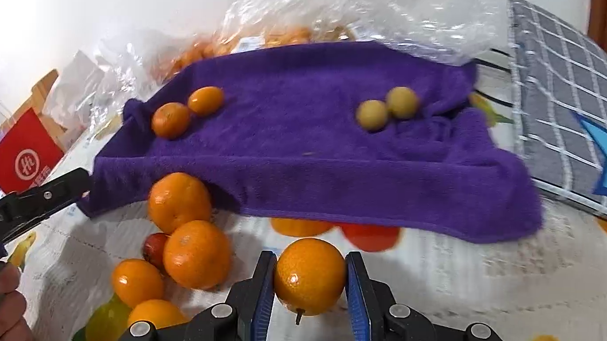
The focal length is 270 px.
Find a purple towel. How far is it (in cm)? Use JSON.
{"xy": [284, 149], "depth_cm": 21.2}
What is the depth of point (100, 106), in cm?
33.1
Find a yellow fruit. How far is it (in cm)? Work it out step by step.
Position in the image: (311, 275)
Opposite edges: (276, 267), (344, 286)
Apparent size = √((344 − 276)² + (286 − 267)²) = 71 px
Actual size ≈ 2.9 cm
Distance = focal length × actual size / apparent size = 270 × 2.9 / 71 = 11.0 cm
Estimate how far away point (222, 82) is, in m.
0.32
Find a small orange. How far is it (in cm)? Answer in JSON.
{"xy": [198, 251], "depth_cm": 13.3}
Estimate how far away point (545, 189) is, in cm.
13.3
